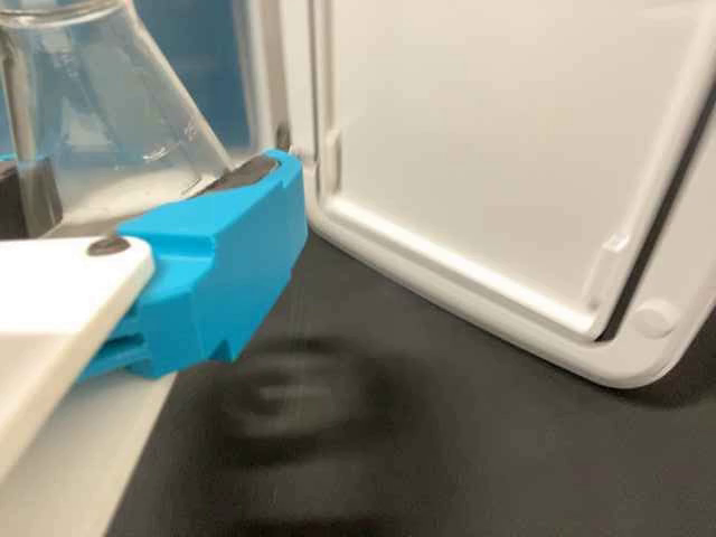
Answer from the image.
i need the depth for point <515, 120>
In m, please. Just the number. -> 0.228
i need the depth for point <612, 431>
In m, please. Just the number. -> 0.242
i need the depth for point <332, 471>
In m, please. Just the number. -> 0.226
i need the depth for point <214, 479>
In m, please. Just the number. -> 0.224
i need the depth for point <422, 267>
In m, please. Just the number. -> 0.308
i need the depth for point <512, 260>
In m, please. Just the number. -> 0.260
